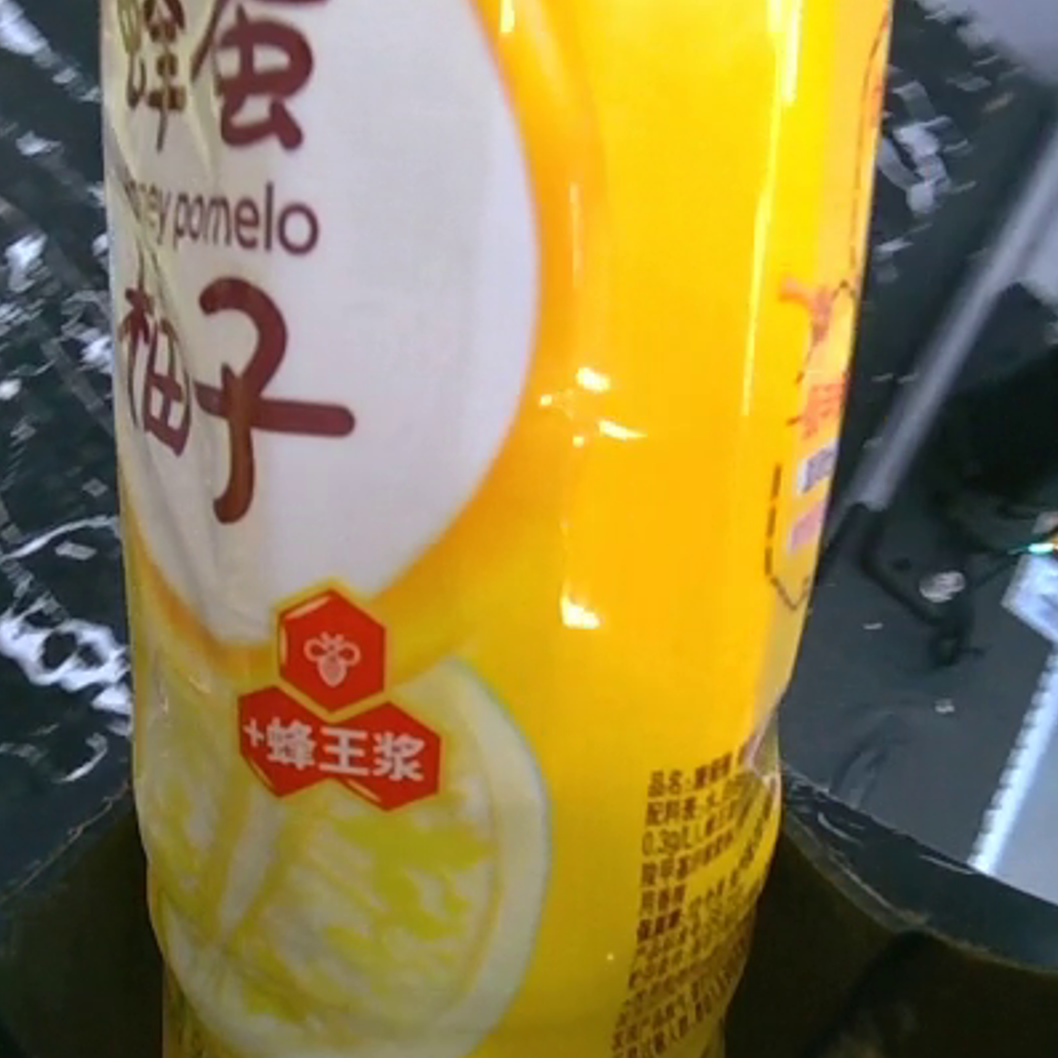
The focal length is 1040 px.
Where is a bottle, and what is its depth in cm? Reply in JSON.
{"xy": [483, 560], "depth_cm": 6.6}
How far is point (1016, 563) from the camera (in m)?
0.489
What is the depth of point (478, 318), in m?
0.061
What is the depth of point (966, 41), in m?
0.584
